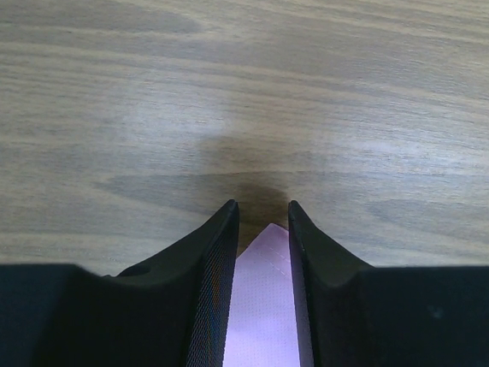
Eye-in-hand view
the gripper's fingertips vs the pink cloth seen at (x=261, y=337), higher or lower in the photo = higher
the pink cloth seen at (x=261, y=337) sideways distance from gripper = 1 mm left
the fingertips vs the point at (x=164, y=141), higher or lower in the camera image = lower
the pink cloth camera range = 163 mm
